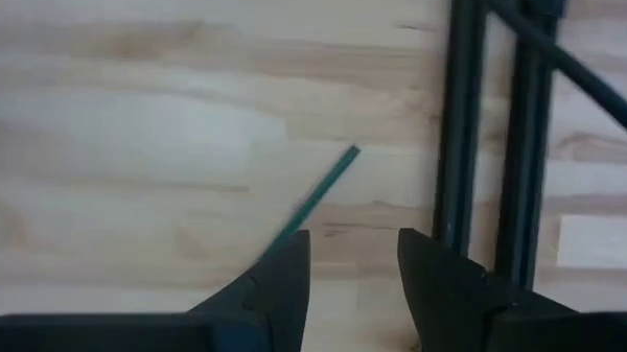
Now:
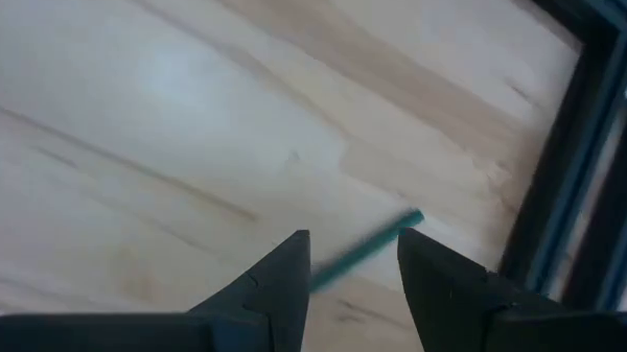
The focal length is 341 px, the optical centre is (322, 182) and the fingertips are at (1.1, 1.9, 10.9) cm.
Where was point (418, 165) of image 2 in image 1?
[345, 113]
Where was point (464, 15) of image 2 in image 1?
out of view
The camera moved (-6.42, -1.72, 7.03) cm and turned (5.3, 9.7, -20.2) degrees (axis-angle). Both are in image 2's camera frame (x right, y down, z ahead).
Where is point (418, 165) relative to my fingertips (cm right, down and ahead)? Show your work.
Same point in image 1: (345, 113)
Lens distortion: small
Without the rotation = (345, 113) rotated by (-5.3, -9.7, 20.2) degrees = (305, 147)
Parallax in x = 305 - 418 = -113 px
Pixels from centre = 305 - 322 = -17 px
Depth = (focal length × move right - pixels from centre × move ahead) / parallax = (341 × (-6.42) - (-17) × 7.03) / (-113) = (-2189.22 - (-119.51)) / (-113) = -2069.71 / (-113) = 18.3 cm
Right of the camera = (x - centre x) × depth / focal length = (418 - 322) × 18.3 / 341 = 5.2 cm
Down from the camera = (y - centre y) × depth / focal length = (165 - 182) × 18.3 / 341 = -0.9 cm
From the fingertips = (right, down, depth) - fingertips = (5.2, -0.9, 18.3) - (1.1, 1.9, 10.9) = (4.1, -2.8, 7.4) cm
Between the fingers? no
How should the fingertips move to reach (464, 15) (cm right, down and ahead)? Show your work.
Same point in image 1: out of view, so can't triangulate
Estimated depth ≈ 18.6 cm
Right of the camera = (x - centre x) × depth / focal length = (464 - 322) × 18.6 / 341 = 7.7 cm
Down from the camera = (y - centre y) × depth / focal length = (15 - 182) × 18.6 / 341 = -9.1 cm
From the fingertips = (right, down, depth) - fingertips = (7.7, -9.1, 18.6) - (1.1, 1.9, 10.9) = (6.6, -11.0, 7.7) cm
Between the fingers? no
